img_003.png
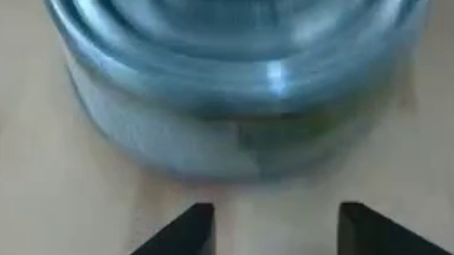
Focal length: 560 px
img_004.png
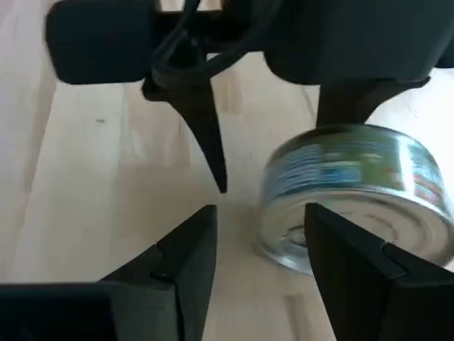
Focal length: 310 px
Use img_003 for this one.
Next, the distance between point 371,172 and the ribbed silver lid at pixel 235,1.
5.1 cm
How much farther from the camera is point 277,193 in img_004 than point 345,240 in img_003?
2.3 cm
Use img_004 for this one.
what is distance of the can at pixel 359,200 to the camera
11.3 cm
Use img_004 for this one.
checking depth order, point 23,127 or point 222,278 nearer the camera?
point 222,278
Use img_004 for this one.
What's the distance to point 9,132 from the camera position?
18.9 cm
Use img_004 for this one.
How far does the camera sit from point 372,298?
6.3 cm
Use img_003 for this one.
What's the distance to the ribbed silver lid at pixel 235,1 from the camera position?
11.0 cm
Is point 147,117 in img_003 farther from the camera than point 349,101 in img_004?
no
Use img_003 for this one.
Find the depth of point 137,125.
11.6 cm
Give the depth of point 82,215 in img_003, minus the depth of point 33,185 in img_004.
-5.0 cm
